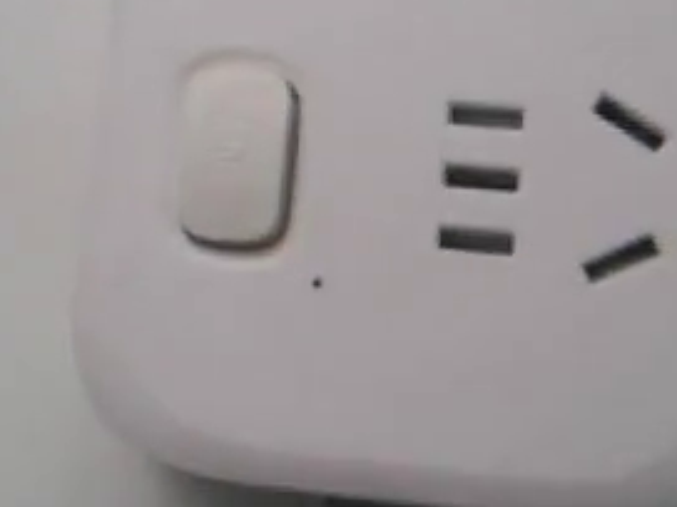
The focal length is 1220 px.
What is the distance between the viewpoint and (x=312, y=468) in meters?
0.12

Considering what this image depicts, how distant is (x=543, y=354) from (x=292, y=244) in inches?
1.07

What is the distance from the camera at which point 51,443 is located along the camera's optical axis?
0.499 feet

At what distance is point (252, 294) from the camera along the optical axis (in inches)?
4.86

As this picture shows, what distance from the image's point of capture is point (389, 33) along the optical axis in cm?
12.6

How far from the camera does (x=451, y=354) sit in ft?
0.40

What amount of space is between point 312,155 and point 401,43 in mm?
15

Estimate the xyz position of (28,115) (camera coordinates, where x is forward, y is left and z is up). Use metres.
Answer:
(0.157, 0.040, 0.018)

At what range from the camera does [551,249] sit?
0.399ft

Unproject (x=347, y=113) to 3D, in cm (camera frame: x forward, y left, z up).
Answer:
(12.5, -0.1, 1.4)

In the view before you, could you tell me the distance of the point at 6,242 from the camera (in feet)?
0.51

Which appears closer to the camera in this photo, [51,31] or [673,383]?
[673,383]

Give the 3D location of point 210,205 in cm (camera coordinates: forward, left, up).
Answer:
(12.5, 1.3, 0.5)

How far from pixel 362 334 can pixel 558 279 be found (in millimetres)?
20

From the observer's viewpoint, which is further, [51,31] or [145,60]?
[51,31]

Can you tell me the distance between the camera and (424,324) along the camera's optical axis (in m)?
0.12

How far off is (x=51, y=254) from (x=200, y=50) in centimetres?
4.1

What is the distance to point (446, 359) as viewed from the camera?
12.1 centimetres

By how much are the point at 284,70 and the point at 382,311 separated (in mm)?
27
